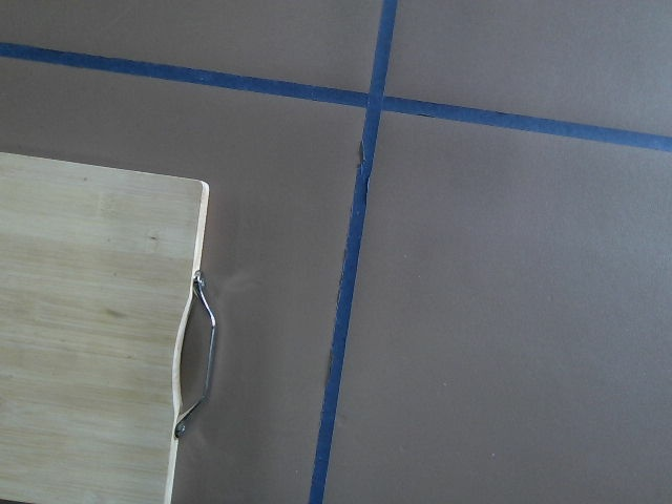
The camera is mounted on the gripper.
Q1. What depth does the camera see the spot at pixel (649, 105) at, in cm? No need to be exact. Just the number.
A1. 35

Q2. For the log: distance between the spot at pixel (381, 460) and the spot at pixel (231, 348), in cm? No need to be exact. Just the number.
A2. 14

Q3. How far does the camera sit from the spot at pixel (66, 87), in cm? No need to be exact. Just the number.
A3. 35

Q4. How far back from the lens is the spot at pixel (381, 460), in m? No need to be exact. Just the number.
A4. 0.36

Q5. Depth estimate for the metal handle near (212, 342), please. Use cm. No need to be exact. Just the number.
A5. 35

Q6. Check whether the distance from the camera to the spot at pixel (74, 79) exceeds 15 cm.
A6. Yes

